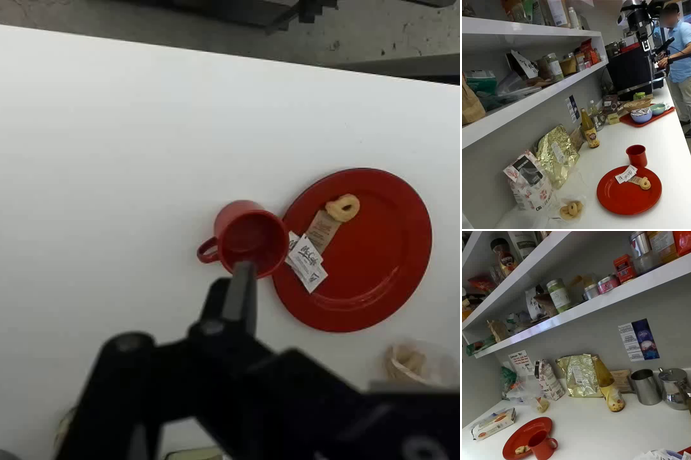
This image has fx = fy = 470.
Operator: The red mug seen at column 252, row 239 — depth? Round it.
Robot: 66 cm
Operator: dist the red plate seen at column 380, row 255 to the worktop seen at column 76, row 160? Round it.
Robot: 45 cm
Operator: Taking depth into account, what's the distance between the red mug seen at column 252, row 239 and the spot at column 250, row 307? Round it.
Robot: 53 cm
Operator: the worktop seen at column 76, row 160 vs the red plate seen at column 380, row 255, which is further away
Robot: the red plate
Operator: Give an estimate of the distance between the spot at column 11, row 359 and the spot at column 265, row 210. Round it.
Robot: 39 cm
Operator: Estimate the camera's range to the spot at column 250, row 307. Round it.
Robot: 13 cm
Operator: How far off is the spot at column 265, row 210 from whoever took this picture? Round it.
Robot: 60 cm
